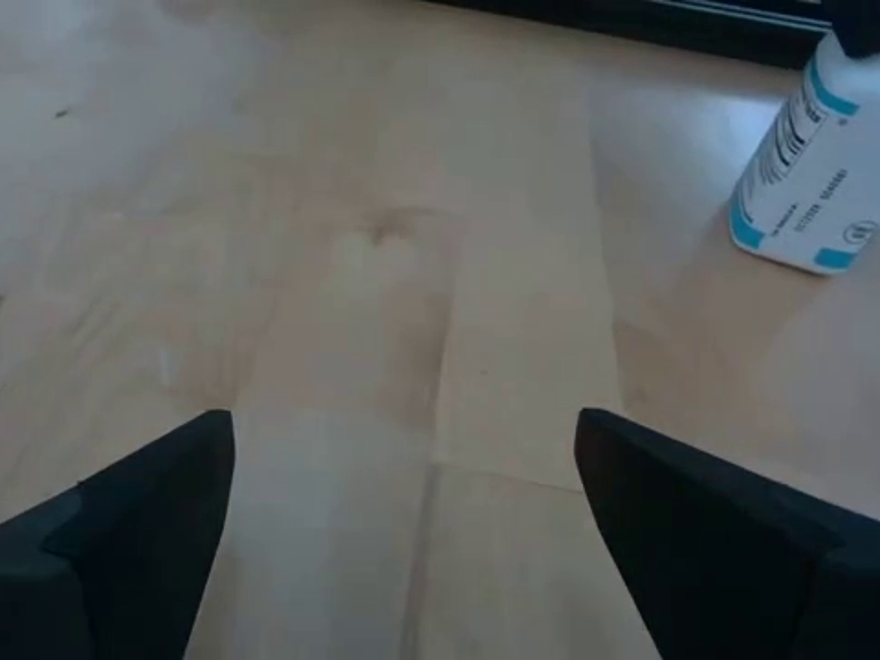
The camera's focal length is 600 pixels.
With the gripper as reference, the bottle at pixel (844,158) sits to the right.
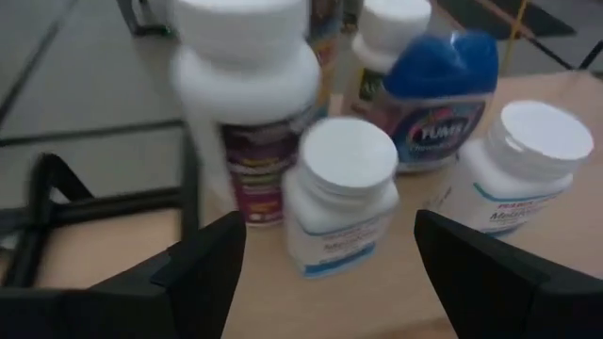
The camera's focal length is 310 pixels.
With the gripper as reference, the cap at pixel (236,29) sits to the left.
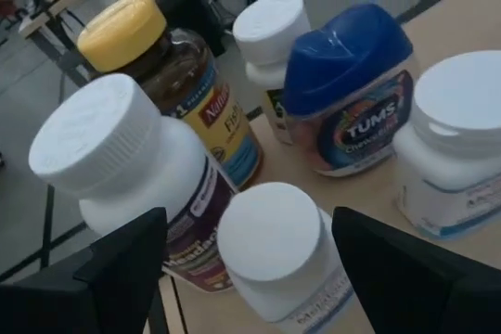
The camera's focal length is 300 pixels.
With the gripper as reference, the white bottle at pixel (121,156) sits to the left.
